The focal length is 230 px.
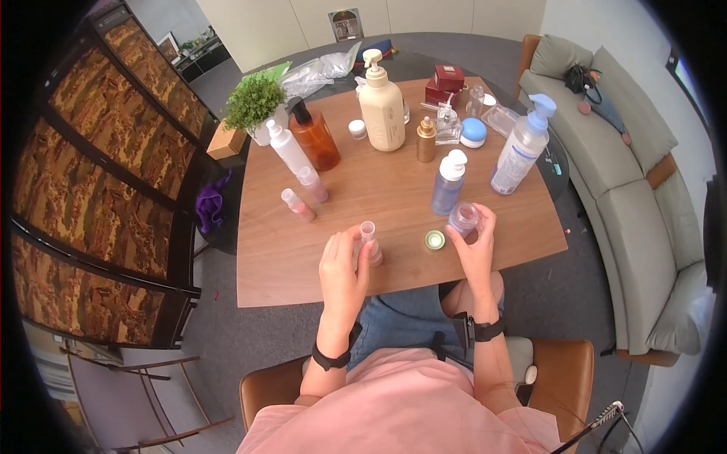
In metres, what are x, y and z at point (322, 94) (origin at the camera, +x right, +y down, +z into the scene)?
(-0.154, -0.478, 0.682)

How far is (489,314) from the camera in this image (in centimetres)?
34.0

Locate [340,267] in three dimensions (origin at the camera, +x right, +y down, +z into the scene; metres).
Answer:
(-0.034, 0.042, 0.287)

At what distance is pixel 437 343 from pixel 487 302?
0.715 feet

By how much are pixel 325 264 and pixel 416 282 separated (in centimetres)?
19.2

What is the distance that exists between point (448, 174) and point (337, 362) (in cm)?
33.5

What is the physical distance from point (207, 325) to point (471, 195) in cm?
155.2

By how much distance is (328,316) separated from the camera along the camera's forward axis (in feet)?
1.017

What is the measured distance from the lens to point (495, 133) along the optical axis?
472 millimetres

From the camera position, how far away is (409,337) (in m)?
0.518

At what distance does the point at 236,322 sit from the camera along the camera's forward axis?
3.621ft

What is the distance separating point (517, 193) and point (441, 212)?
19.0 cm

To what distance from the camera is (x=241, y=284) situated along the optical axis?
1.522 feet

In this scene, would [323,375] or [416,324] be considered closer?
[323,375]

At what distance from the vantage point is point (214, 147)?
58.5cm

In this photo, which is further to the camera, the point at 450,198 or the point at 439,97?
the point at 439,97

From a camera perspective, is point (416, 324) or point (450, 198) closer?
point (450, 198)

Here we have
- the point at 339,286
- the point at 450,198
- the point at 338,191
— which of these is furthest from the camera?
the point at 338,191

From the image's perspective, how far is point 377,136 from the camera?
449mm

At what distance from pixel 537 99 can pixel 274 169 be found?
1.922ft

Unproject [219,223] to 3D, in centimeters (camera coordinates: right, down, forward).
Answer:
(-41.0, -3.0, 54.9)

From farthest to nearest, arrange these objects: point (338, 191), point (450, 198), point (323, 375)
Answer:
1. point (338, 191)
2. point (450, 198)
3. point (323, 375)

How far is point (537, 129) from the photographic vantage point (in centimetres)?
25.0
